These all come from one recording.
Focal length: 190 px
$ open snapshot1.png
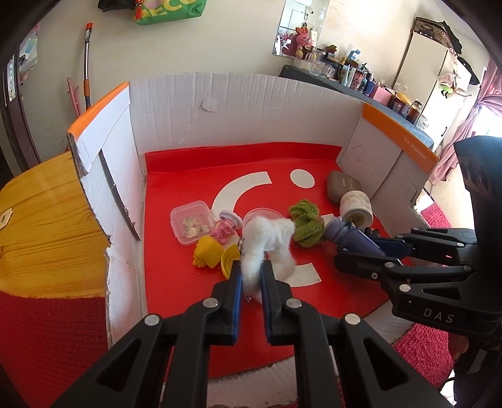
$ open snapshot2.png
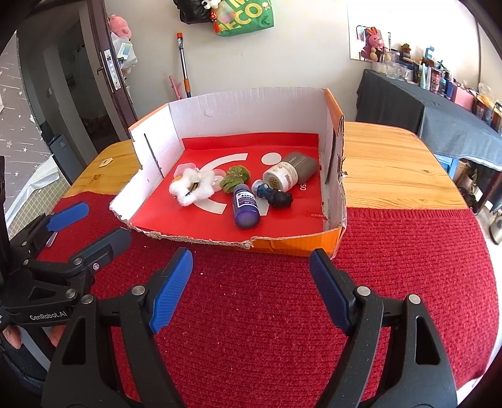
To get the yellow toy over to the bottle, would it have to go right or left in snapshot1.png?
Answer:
Right
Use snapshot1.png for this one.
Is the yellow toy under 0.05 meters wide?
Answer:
Yes
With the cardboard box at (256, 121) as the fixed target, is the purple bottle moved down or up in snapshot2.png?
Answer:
Up
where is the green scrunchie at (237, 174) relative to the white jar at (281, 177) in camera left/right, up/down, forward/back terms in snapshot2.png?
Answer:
Left: 0.052 meters, then up: 0.007 meters, then forward: 0.027 meters
